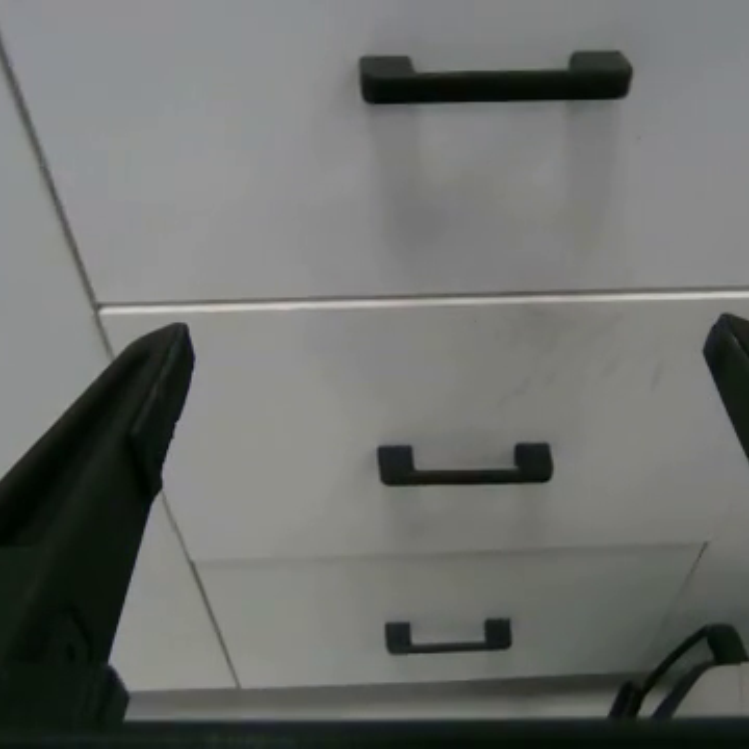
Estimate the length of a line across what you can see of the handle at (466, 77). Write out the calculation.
Real size ≈ 9.4 cm
Opposite edges: (360, 80), (631, 74)
Apparent size = √((631 - 360)² + (80 - 74)²) = 271 px
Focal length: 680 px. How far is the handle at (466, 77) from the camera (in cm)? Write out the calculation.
Distance = focal length · real size / apparent size = 680 · 9.4 / 271 = 23.6 cm
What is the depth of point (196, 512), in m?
0.39
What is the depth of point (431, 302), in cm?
29.4
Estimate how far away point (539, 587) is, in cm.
46.7
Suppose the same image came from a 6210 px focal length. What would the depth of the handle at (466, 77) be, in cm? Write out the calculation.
Distance = focal length · real size / apparent size = 6210 · 9.4 / 271 = 215.4 cm
